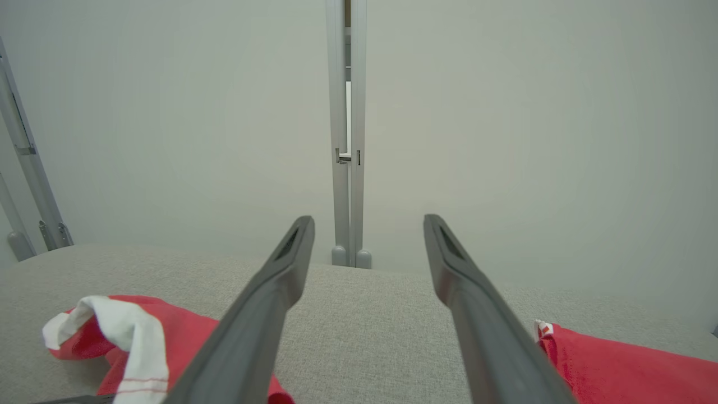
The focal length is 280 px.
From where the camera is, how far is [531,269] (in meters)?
0.66

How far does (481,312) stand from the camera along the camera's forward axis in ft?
0.22

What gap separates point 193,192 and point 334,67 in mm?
525

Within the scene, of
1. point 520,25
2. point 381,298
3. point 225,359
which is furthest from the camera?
point 520,25

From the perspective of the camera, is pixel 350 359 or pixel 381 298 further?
pixel 381 298

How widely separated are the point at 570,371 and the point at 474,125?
47.9 centimetres

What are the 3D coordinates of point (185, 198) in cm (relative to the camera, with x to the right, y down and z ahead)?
(-49.6, -0.8, 79.0)

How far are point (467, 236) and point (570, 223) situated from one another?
21.9cm

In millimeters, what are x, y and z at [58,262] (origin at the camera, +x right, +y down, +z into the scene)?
(-503, 103, 440)

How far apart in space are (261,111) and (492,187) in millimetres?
568

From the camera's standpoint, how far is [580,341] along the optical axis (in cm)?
22.8

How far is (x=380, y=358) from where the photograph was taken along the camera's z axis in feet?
0.87

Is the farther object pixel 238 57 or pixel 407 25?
pixel 238 57

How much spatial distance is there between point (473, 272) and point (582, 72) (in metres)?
0.64

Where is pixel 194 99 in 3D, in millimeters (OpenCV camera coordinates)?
(-413, -256, 688)

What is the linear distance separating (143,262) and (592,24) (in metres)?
0.89

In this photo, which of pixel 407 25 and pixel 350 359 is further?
pixel 407 25

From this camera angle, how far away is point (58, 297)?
34.7 cm

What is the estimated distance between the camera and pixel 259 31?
0.61 m

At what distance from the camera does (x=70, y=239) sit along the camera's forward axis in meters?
0.94

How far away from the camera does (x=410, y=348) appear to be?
0.28 meters

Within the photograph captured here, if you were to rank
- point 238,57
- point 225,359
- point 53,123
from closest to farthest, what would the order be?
point 225,359, point 238,57, point 53,123

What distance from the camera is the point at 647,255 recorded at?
1.933ft
